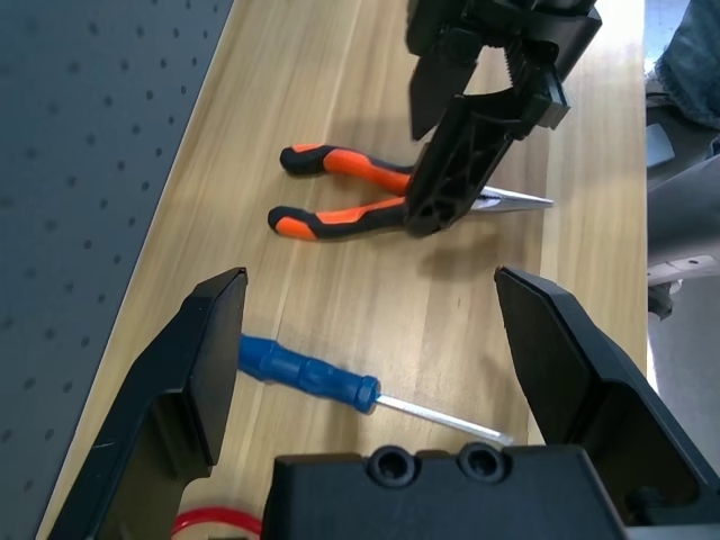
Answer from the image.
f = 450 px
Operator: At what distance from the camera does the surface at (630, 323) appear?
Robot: 242 mm.
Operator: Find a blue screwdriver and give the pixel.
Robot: (305, 370)
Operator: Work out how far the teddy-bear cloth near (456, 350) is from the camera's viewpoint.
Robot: I can't spot any teddy-bear cloth.
